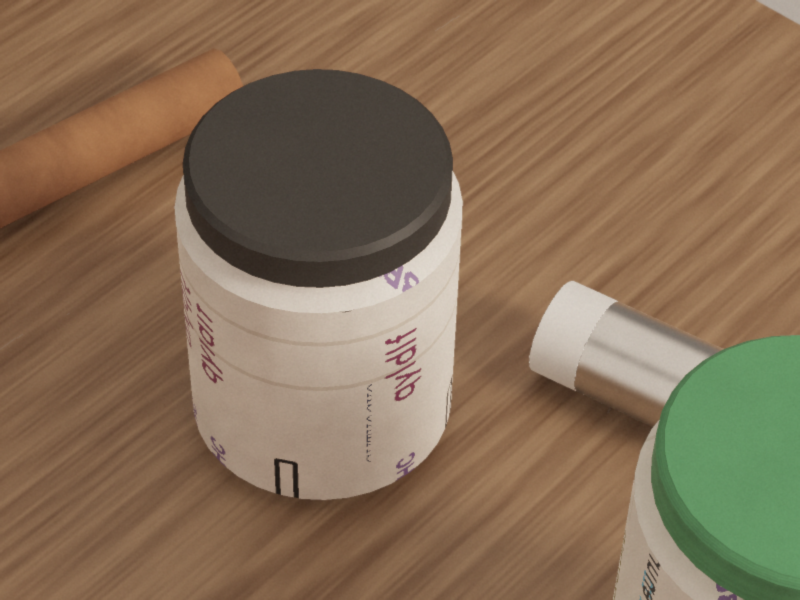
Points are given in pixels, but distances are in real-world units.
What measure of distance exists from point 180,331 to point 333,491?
92 mm

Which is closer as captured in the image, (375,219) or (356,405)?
(375,219)

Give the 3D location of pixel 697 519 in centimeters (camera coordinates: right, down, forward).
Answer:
(7.1, 5.3, 49.3)

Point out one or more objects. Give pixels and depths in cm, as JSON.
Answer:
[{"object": "jar", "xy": [319, 281], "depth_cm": 57.9}]

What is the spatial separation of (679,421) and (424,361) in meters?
0.129

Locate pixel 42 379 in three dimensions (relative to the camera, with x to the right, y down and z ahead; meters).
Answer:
(-0.120, 0.027, 0.691)

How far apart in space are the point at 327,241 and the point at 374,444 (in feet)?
0.288

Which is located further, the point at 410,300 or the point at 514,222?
the point at 514,222

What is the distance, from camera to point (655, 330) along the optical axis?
2.188ft

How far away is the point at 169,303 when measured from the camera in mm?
714

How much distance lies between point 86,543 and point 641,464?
20.4 cm

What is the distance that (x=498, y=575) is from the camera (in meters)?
0.643

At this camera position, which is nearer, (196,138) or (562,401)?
(196,138)

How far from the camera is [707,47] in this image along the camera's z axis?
0.806 meters

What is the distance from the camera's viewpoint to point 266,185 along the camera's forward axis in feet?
1.934

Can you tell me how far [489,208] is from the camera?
74.7 cm

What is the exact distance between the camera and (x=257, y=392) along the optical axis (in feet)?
2.028

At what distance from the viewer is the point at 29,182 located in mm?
723
